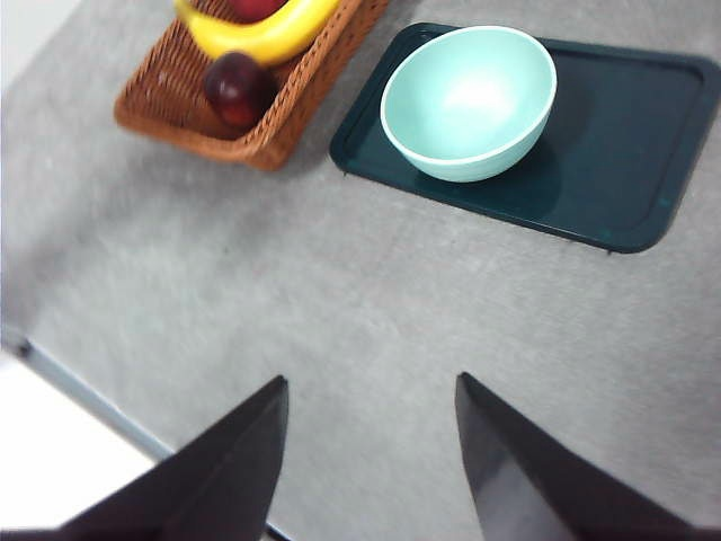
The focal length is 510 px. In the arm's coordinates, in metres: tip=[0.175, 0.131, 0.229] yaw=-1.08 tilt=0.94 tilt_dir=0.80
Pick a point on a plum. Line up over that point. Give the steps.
Plum: at (238, 89)
Spot straight below the gripper: (508, 488)
Error right in the picture: about -0.177 m
Error up in the picture: about 0.314 m
Picture right, in the arm's axes = (cos(yaw), sin(yaw)) = (cos(-1.08), sin(-1.08)) = (0.471, -0.882)
Picture up, in the arm's axes = (-sin(yaw), cos(yaw)) = (0.882, 0.471)
Move = error right * picture right + error up * picture up = -0.177 * (0.471, -0.882) + 0.314 * (0.882, 0.471) = (0.194, 0.304) m
New position = tip + move = (0.175, 0.131) + (0.194, 0.304) = (0.369, 0.435) m
Distance to move = sqrt(0.194^2 + 0.304^2) = 0.361 m
Lined up already (within 0.02 m)? 0.361 >= 0.02, so no
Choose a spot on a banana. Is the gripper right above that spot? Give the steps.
Banana: at (265, 37)
Spot straight below the gripper: (508, 488)
Error right in the picture: about -0.163 m
Error up in the picture: about 0.384 m
Picture right, in the arm's axes = (cos(yaw), sin(yaw)) = (cos(-1.08), sin(-1.08)) = (0.471, -0.882)
Picture up, in the arm's axes = (-sin(yaw), cos(yaw)) = (0.882, 0.471)
Move = error right * picture right + error up * picture up = -0.163 * (0.471, -0.882) + 0.384 * (0.882, 0.471) = (0.262, 0.325) m
New position = tip + move = (0.175, 0.131) + (0.262, 0.325) = (0.437, 0.456) m
Distance to move = sqrt(0.262^2 + 0.325^2) = 0.417 m
Lined up (within 0.02 m)? 0.417 >= 0.02, so no
